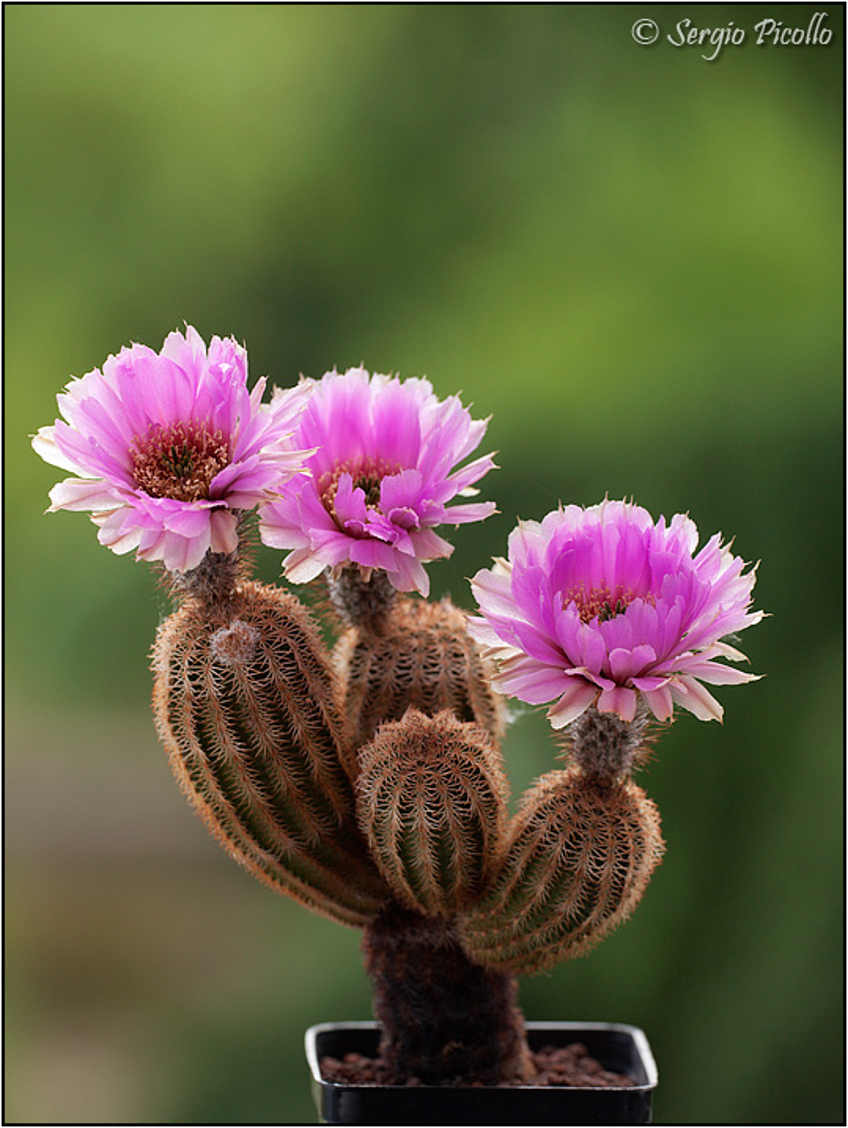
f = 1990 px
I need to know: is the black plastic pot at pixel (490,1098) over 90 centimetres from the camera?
No
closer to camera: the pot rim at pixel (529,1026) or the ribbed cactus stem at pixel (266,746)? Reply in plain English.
Looking at the pot rim at pixel (529,1026) and the ribbed cactus stem at pixel (266,746), what sits nearer the lens is the ribbed cactus stem.
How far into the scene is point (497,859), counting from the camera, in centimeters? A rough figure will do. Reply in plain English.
The z-distance from the camera to point (497,859) is 42 centimetres.
